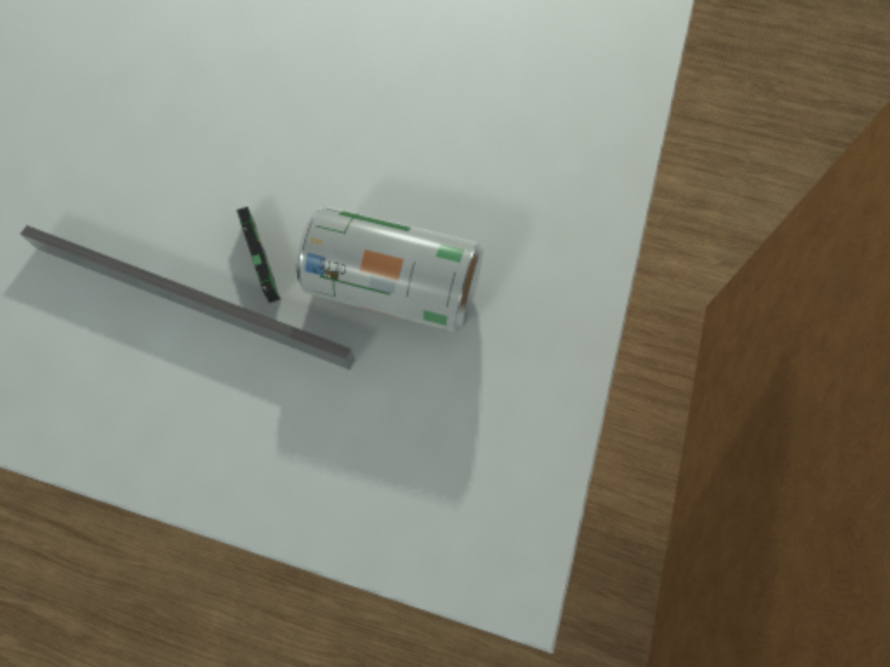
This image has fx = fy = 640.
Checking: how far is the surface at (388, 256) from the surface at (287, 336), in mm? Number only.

94

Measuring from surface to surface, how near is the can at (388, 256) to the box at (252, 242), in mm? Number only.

21

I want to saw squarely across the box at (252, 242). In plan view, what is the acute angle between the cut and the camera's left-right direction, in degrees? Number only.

23

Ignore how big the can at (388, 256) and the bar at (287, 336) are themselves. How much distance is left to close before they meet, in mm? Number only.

27

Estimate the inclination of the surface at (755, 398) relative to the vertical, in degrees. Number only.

0

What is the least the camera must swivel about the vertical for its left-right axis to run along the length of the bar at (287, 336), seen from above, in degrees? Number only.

22

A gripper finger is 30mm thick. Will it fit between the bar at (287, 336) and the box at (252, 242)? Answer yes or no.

no

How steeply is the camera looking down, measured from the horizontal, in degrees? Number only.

67

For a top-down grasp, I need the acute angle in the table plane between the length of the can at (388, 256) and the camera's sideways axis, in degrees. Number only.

16

